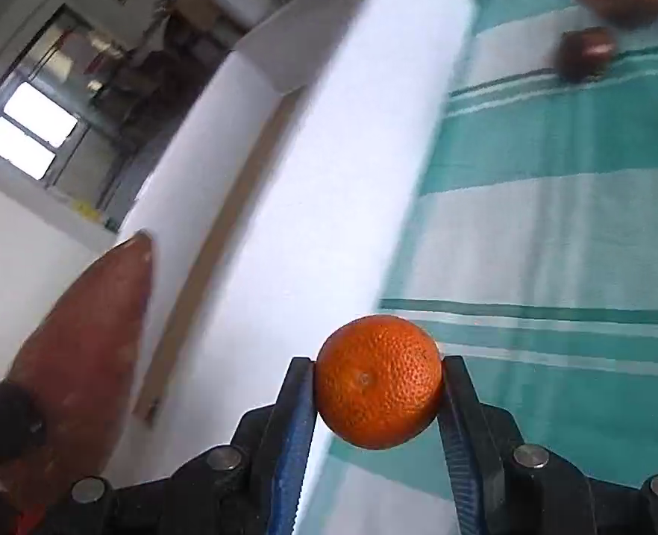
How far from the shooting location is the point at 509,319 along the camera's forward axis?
0.209m

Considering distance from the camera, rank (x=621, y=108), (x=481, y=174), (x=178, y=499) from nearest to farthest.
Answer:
1. (x=178, y=499)
2. (x=621, y=108)
3. (x=481, y=174)

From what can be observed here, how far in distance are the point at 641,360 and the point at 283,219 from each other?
0.598 ft

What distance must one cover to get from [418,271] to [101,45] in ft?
18.764

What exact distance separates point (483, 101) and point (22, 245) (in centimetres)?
197.5

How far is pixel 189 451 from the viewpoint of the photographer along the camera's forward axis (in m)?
0.200

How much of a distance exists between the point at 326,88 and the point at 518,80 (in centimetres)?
13.9

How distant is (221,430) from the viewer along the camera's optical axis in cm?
21.3

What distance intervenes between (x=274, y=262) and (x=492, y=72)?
22.1 centimetres

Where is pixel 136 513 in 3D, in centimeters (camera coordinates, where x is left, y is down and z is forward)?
(3.8, 4.7, 7.4)

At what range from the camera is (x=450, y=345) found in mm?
228

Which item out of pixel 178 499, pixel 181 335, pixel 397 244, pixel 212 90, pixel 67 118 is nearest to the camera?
pixel 178 499

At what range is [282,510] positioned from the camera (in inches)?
3.16

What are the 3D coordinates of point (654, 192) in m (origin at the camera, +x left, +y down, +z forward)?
(-0.154, -0.035, 0.177)

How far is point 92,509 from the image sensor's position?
69mm

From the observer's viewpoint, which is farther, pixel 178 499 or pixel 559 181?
pixel 559 181

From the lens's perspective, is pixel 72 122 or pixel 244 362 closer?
pixel 244 362

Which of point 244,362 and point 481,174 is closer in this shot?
point 244,362

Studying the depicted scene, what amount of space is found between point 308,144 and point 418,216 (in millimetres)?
89

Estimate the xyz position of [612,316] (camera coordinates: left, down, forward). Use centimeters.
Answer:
(-12.1, 2.2, 17.1)

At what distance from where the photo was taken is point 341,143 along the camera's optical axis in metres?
0.262

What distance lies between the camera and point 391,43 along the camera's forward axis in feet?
0.957

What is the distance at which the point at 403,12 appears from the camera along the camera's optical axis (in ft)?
0.987
